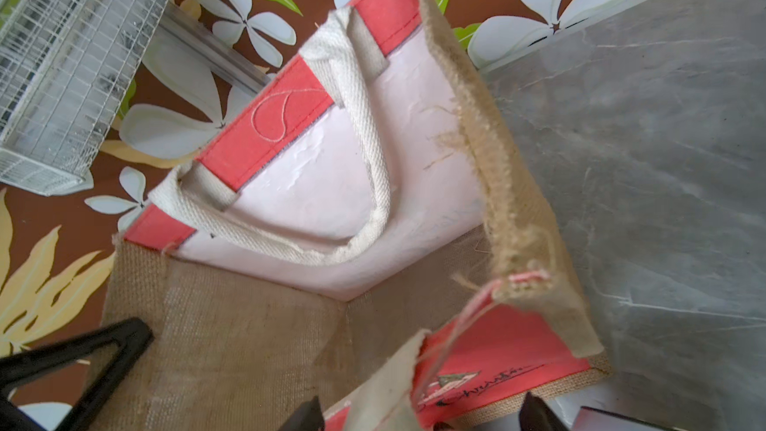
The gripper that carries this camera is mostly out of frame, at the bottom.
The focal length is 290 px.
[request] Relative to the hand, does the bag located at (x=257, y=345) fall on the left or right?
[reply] Going by the photo, left.
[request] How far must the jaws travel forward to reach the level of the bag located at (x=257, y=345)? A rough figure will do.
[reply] 0.13 m in the pointing direction.
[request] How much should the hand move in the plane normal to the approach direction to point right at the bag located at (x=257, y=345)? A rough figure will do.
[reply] Move 0.14 m left and 0.10 m down.
